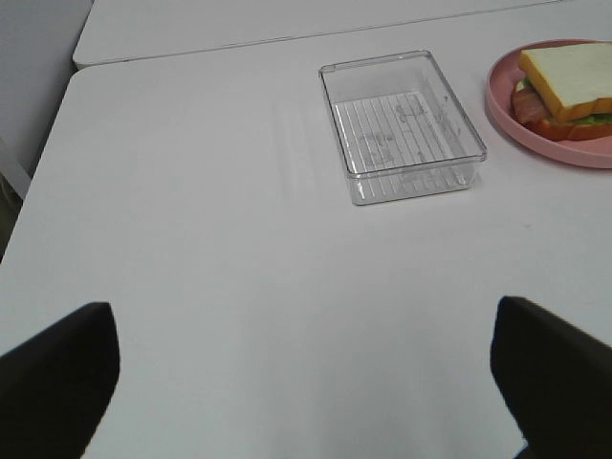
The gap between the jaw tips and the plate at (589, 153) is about four hundred forty-eight millimetres.
